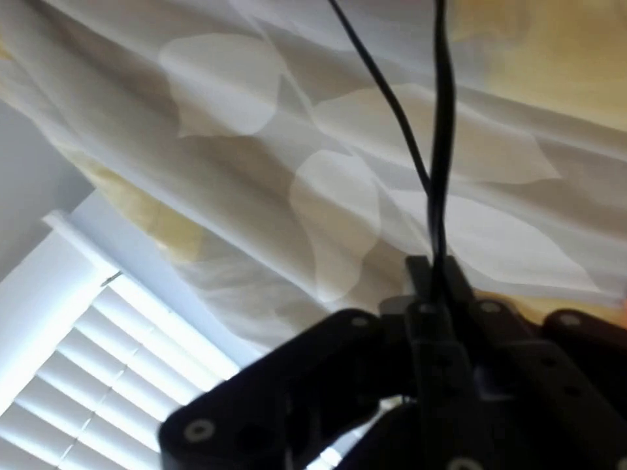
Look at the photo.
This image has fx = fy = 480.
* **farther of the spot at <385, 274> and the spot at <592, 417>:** the spot at <385, 274>
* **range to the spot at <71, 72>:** 16.0 inches
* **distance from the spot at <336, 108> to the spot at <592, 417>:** 12.5 inches
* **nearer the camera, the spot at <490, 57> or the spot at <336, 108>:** the spot at <490, 57>
